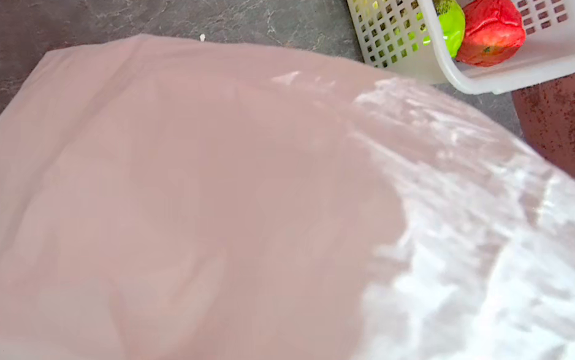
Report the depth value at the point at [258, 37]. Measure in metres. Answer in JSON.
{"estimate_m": 0.411}
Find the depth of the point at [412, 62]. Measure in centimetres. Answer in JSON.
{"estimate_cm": 42.3}
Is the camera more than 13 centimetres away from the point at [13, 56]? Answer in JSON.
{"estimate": true}
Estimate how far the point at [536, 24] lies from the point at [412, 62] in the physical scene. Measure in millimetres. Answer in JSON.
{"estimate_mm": 231}
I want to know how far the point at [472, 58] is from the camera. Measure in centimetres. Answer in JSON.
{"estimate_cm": 55.5}
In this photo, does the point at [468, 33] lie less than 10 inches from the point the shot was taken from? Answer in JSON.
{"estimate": false}
